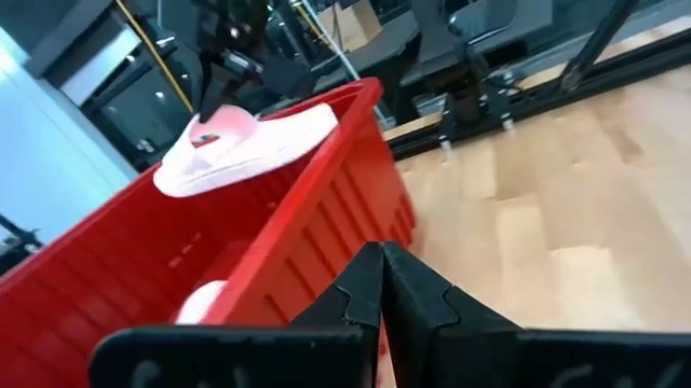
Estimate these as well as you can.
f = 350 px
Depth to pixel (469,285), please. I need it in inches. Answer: about 14.6 in
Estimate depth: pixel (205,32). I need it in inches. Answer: about 11.6 in
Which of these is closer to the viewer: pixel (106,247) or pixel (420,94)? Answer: pixel (106,247)
